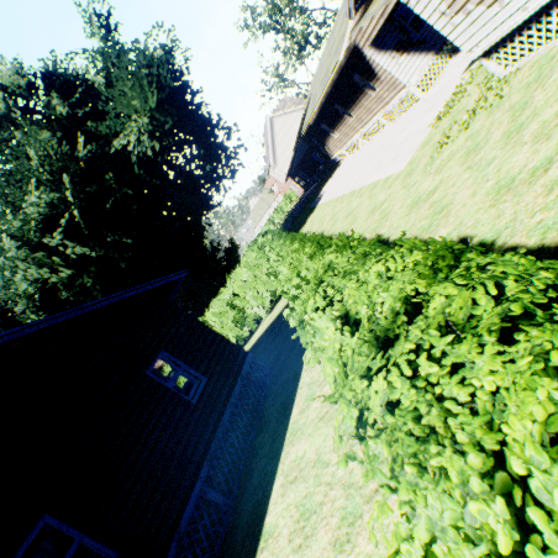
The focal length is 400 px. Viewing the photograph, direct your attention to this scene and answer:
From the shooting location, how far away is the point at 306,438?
811cm

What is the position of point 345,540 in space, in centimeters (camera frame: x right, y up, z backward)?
(88, -349, -521)

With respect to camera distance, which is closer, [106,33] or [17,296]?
[17,296]

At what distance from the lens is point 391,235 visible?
11361 millimetres

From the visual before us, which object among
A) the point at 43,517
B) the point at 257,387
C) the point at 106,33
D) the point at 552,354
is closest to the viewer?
the point at 552,354

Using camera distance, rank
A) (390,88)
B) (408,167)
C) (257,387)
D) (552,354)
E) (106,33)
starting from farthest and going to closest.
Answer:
(106,33) > (390,88) > (408,167) > (257,387) > (552,354)

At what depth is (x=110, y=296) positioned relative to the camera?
1106 centimetres

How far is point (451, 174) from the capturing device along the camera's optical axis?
10.1 metres

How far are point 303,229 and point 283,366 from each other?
849 inches

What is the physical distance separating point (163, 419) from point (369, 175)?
15.6m

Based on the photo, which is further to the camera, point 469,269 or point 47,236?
point 47,236

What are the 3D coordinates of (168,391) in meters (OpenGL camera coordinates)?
(-3.02, -3.09, -10.61)

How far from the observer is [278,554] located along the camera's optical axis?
638 cm

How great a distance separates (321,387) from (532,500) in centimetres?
796

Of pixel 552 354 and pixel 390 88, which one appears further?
pixel 390 88

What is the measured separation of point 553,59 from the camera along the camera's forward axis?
8.89 metres

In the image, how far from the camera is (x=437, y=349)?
2.02 meters

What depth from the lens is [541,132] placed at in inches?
290

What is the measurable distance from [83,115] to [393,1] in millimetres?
26637

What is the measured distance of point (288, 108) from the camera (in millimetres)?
62453

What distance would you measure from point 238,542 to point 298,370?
4581 mm

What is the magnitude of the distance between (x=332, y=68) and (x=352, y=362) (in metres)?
20.5

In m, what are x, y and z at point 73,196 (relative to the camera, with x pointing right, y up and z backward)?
(-14.29, 5.66, -27.22)
